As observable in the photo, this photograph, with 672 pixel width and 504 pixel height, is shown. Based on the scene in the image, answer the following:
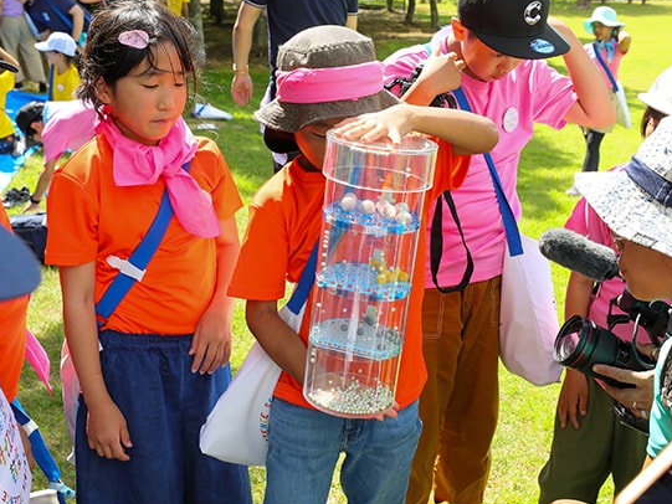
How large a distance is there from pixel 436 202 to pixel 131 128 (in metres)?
0.97

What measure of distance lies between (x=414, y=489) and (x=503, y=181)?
3.63ft

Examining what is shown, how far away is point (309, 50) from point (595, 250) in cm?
99

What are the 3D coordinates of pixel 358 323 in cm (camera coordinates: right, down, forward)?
(6, 19, 198)

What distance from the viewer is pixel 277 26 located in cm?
599

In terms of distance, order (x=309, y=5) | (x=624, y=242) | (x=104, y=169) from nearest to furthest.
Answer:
(x=624, y=242) → (x=104, y=169) → (x=309, y=5)

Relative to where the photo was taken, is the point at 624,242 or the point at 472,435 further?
the point at 472,435

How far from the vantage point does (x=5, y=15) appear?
1111cm

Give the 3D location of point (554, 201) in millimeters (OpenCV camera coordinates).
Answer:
(2063, -475, 7120)

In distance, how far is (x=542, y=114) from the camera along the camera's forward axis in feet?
9.00

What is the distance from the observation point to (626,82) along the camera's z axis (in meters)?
15.0

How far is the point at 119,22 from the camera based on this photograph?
219cm

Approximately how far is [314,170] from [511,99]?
0.97m

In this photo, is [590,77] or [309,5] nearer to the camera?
[590,77]

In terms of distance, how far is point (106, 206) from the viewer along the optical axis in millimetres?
2155

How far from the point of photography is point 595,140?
23.8ft

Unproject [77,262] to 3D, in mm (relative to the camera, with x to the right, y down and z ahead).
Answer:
(-714, 29, 2125)

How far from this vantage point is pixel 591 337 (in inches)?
81.5

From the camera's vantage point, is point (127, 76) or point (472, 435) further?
point (472, 435)

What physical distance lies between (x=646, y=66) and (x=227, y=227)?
679 inches

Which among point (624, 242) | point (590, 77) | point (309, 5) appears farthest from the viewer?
point (309, 5)

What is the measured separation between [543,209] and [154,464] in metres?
5.29

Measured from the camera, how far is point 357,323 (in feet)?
6.48
